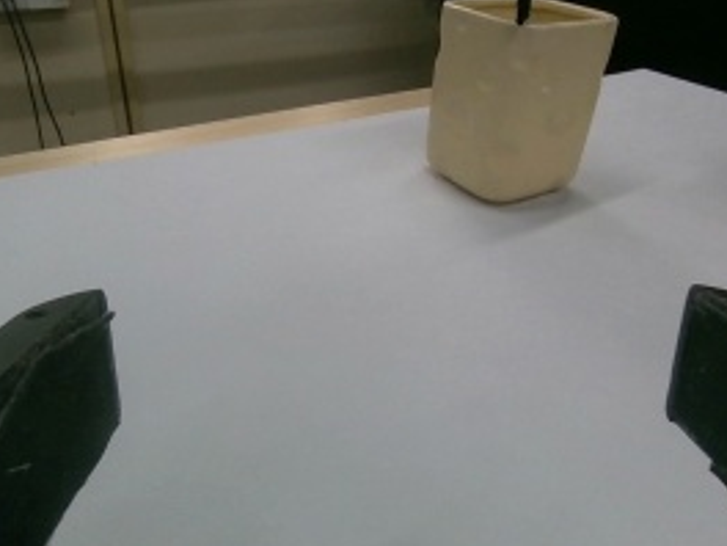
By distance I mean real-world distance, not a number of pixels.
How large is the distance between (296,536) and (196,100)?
1517 millimetres

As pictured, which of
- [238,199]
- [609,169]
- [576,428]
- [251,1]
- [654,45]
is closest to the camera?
[576,428]

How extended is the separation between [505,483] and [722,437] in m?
0.132

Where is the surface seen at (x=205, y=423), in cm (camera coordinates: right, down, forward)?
(-5.9, 5.6, 21.9)

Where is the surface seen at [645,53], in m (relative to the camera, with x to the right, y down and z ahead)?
(0.532, -0.414, 1.151)

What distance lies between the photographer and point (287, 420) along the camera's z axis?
22.3 cm

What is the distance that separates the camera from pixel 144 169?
0.396 m

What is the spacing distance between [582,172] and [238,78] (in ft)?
4.343

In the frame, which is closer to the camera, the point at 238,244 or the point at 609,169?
the point at 238,244

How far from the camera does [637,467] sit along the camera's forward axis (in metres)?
0.216

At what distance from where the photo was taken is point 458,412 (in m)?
0.232

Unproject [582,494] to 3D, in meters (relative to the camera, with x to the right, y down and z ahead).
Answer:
(0.074, 0.075, 0.204)

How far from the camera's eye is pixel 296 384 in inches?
9.42

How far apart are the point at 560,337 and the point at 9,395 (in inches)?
9.74

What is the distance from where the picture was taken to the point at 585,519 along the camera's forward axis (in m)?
0.196

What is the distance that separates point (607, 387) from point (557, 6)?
0.829ft

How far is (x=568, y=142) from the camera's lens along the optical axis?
0.373 metres

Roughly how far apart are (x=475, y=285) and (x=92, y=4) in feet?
4.342

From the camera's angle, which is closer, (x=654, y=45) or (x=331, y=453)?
(x=331, y=453)

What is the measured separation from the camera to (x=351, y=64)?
1769 mm

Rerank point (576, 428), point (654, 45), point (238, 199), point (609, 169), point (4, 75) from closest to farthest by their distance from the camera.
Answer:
point (576, 428)
point (238, 199)
point (609, 169)
point (654, 45)
point (4, 75)

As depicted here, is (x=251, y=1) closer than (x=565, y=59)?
No

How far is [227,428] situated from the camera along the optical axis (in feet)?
0.713
